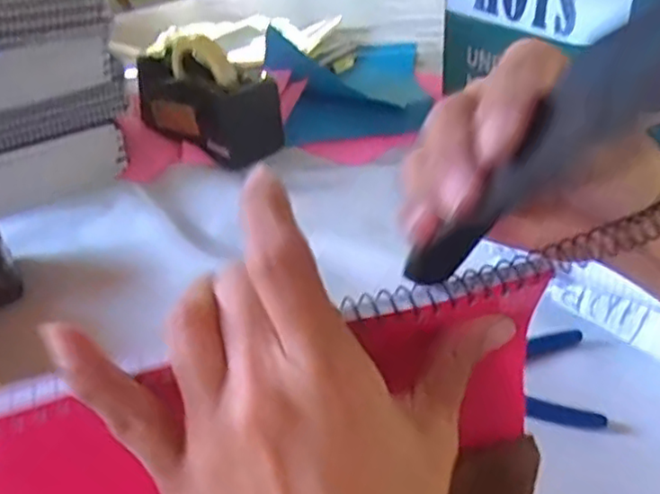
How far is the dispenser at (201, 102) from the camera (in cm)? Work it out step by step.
Opposite edges: (137, 58), (284, 144)
Physical size ≈ 20.3 cm
Size in the image = √((284 − 137)² + (144 − 58)²) = 170 px
Focal length ≈ 650 px
Distance = focal length × physical size / size in the image = 650 × 20.3 / 170 = 77.6 cm
